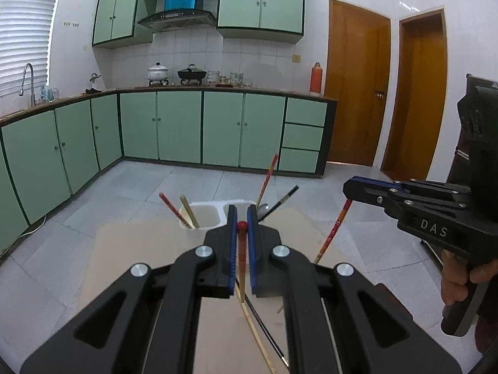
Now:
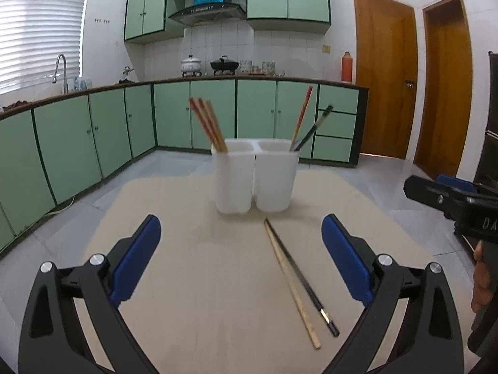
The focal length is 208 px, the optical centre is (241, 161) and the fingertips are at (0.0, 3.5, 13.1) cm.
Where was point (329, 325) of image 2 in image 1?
[288, 367]
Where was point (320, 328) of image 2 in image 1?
[282, 370]
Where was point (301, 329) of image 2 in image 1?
[267, 372]
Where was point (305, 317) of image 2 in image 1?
[269, 363]
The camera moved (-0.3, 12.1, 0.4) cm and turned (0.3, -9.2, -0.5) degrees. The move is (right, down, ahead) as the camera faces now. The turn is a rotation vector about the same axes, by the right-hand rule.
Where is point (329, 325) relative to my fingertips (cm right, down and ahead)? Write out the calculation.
Same point in image 1: (288, 367)
Lens distortion: too large to triangulate
Estimated depth ≈ 16.0 cm
Right of the camera ≈ 9.7 cm
Down from the camera ≈ 18.0 cm
From the fingertips = (right, down, depth) - fingertips = (9.7, 18.0, 16.0) - (0.0, 3.5, 13.1) = (9.7, 14.5, 2.9) cm
Between the fingers? no
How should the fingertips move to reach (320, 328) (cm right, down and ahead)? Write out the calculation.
Same point in image 1: (282, 370)
Lens distortion: too large to triangulate
Estimated depth ≈ 16.0 cm
Right of the camera ≈ 8.7 cm
Down from the camera ≈ 18.3 cm
From the fingertips = (right, down, depth) - fingertips = (8.7, 18.3, 16.0) - (0.0, 3.5, 13.1) = (8.7, 14.8, 2.9) cm
Between the fingers? no
